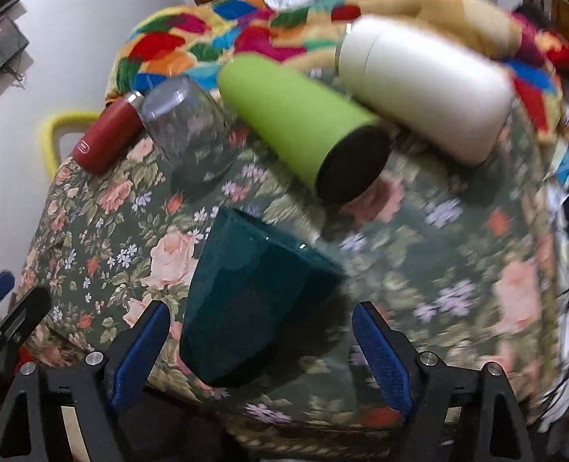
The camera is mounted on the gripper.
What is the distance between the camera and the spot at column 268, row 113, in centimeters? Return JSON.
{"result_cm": 17.2}

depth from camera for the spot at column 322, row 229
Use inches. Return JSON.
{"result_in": 7.0}

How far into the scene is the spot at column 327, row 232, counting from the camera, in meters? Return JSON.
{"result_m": 0.177}

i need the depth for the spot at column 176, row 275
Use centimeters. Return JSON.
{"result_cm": 19.2}

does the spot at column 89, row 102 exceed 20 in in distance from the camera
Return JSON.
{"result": true}

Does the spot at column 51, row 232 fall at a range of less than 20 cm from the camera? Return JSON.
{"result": false}

